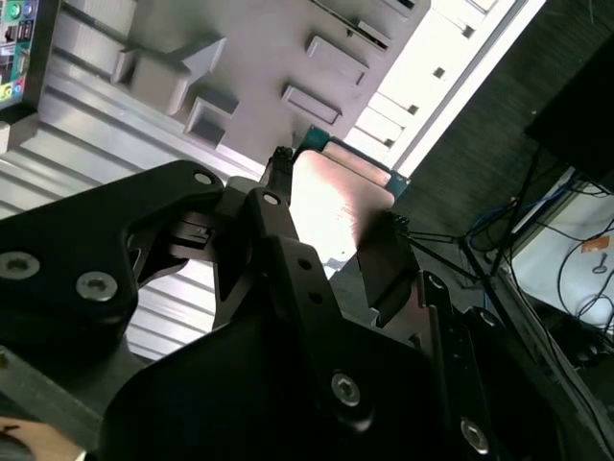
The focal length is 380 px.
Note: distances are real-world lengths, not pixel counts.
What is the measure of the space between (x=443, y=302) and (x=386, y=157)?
0.310 m

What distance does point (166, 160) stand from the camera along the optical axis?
404 mm

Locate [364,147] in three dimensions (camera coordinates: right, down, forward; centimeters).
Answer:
(6.1, -8.4, 39.5)

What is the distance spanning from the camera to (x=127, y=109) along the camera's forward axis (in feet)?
1.230

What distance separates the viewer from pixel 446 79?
0.357 m

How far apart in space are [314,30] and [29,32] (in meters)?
0.241

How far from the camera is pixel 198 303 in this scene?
1.693 ft

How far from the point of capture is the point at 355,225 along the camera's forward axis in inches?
6.03

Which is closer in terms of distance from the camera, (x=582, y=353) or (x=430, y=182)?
(x=430, y=182)

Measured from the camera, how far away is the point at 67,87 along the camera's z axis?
0.365 m

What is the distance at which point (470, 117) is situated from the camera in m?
1.214

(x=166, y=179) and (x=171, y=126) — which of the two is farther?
(x=171, y=126)

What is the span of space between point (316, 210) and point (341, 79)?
24.0 centimetres

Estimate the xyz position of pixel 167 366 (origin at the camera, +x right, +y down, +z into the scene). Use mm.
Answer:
(-22, 22, 60)

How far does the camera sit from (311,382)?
0.199 ft

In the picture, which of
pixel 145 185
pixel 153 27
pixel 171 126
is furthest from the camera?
pixel 171 126

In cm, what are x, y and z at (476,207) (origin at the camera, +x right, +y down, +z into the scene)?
(63.2, -7.7, 140.3)

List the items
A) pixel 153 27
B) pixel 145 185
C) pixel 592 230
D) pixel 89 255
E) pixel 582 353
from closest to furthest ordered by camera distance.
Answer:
1. pixel 89 255
2. pixel 145 185
3. pixel 153 27
4. pixel 592 230
5. pixel 582 353

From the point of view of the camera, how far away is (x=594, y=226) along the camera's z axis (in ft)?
4.141

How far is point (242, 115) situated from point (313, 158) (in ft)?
0.841

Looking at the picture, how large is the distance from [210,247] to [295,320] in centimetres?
4.6

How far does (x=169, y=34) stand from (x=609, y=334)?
194.9 centimetres

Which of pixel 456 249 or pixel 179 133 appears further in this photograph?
pixel 456 249
